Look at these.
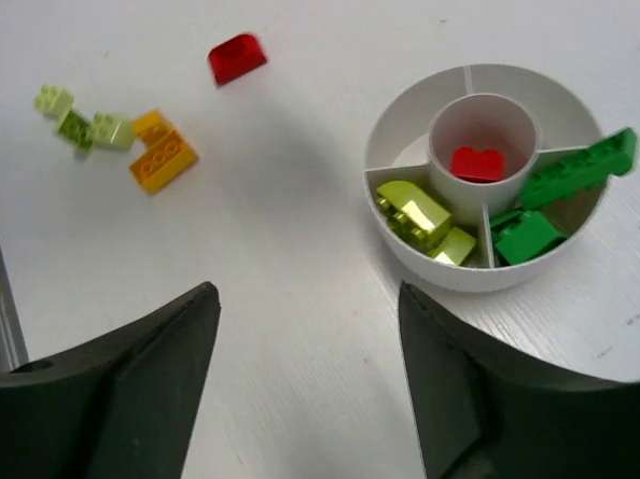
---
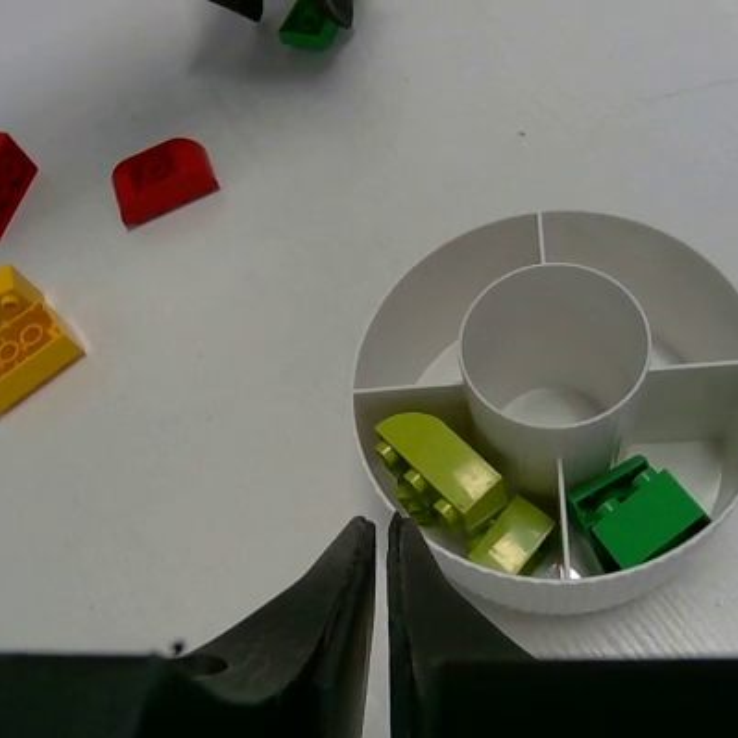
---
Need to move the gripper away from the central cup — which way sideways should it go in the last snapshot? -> Left.
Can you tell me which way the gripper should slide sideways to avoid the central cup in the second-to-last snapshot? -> Left.
